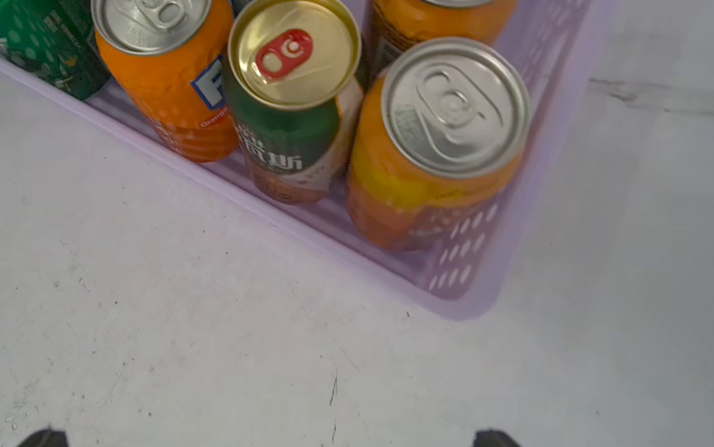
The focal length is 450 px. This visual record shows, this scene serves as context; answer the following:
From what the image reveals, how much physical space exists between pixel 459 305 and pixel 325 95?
0.097 meters

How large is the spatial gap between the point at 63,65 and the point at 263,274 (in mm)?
170

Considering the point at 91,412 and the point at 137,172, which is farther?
the point at 137,172

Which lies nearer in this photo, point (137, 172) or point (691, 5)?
point (137, 172)

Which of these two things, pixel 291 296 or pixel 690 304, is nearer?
pixel 291 296

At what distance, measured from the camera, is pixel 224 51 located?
193mm

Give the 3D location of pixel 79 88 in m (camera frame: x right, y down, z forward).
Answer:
(-0.182, -0.082, 0.260)

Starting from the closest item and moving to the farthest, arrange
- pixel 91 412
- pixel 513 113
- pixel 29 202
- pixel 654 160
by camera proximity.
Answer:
pixel 513 113 → pixel 91 412 → pixel 29 202 → pixel 654 160

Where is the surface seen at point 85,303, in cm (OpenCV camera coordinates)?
(-17.0, 4.7, 25.6)

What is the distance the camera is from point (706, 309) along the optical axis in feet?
0.955

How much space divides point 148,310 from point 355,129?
16.4 cm

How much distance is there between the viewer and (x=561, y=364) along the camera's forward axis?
0.277m

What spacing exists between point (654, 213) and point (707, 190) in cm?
3.4

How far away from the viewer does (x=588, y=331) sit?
0.283m

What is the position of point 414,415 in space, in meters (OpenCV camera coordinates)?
(0.028, 0.098, 0.262)

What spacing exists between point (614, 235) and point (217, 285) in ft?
0.771

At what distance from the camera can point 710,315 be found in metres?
0.291

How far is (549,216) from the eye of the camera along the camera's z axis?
0.969ft

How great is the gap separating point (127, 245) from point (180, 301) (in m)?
0.049

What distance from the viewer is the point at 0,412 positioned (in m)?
0.238

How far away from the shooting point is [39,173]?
0.271 meters

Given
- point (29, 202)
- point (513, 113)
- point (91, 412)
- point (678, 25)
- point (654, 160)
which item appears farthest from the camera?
point (678, 25)

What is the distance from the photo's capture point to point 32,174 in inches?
10.66
